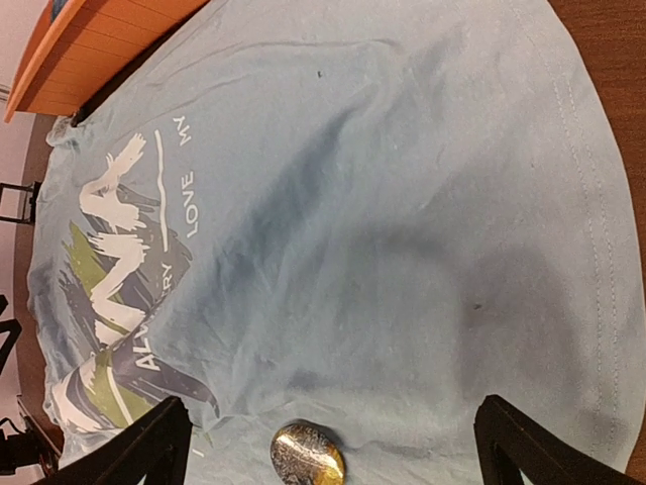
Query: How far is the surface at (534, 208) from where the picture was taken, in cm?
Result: Somewhere near 11 cm.
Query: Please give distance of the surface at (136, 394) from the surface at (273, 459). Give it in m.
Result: The distance is about 0.08 m.
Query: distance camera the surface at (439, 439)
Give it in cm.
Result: Estimated at 12 cm.
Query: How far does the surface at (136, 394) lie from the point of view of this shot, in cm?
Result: 16 cm, roughly.
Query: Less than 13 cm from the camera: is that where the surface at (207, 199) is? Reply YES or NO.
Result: NO
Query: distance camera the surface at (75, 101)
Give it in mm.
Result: Depth: 316 mm.
